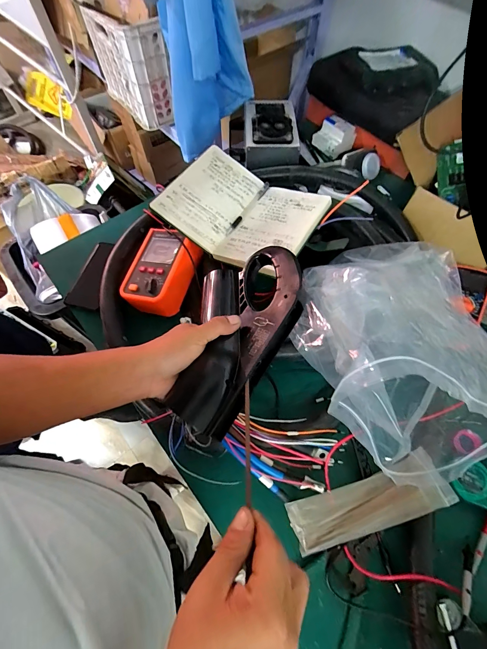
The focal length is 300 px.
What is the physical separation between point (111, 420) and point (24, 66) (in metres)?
2.40

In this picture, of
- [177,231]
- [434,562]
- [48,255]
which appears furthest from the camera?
[48,255]

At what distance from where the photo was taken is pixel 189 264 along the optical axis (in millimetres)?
557

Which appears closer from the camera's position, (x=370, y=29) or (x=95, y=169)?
(x=370, y=29)

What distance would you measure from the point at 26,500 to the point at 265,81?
3.810 feet

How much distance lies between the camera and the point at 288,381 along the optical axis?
0.53 metres

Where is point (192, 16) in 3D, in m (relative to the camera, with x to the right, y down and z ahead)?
(-0.099, -0.591, 0.574)

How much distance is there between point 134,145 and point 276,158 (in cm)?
130.6

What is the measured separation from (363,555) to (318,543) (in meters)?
0.06

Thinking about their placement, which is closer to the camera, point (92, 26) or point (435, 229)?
point (435, 229)

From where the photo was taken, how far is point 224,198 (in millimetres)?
587

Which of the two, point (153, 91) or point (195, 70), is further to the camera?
point (153, 91)

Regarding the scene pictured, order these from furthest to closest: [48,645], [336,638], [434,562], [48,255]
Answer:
1. [48,255]
2. [434,562]
3. [336,638]
4. [48,645]

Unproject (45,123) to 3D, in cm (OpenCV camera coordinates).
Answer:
(-134.2, -136.0, 202.2)

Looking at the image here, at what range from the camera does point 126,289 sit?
0.54m

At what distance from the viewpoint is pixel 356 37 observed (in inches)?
33.45

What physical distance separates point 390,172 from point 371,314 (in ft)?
1.71

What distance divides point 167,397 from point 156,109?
103.7 centimetres

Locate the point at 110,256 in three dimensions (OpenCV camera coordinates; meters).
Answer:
(-0.261, -0.133, 0.585)

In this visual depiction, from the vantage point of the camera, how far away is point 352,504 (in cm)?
42.3

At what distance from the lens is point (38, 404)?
0.964ft

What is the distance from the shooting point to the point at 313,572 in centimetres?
40.1

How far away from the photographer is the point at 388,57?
69.6cm
